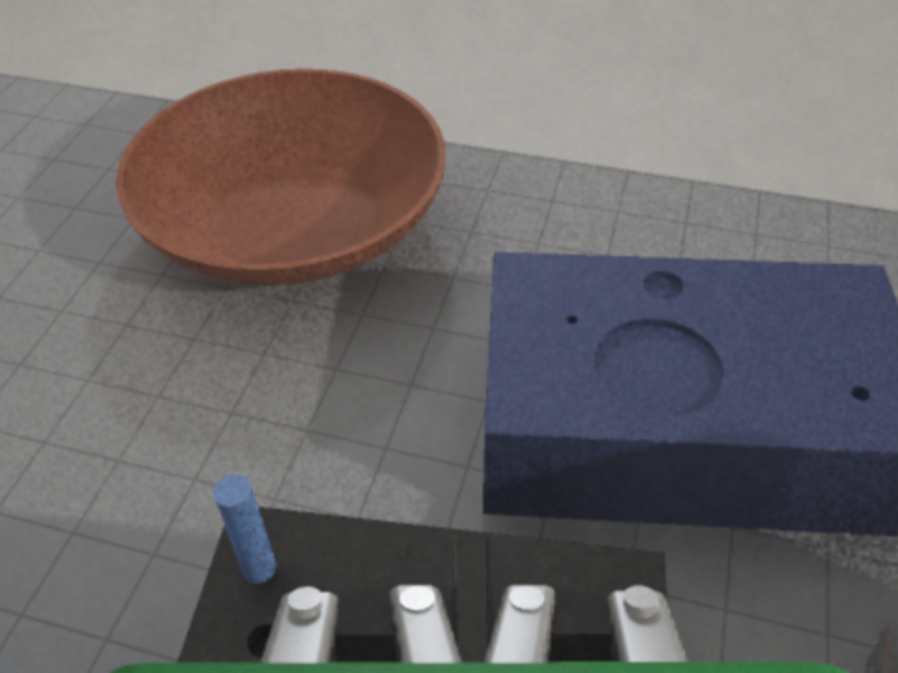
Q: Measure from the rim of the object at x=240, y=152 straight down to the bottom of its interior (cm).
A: 3.6 cm.
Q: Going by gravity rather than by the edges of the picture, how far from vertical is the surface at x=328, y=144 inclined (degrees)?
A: 56°.
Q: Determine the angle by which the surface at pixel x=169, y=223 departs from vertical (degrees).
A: 50°.
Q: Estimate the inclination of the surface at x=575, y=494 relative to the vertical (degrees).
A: 0°.
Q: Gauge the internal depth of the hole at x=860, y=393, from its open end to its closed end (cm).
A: 0.6 cm.
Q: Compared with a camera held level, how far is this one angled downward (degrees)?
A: 48°.
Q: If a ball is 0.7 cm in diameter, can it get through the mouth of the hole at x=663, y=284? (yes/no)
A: Yes.
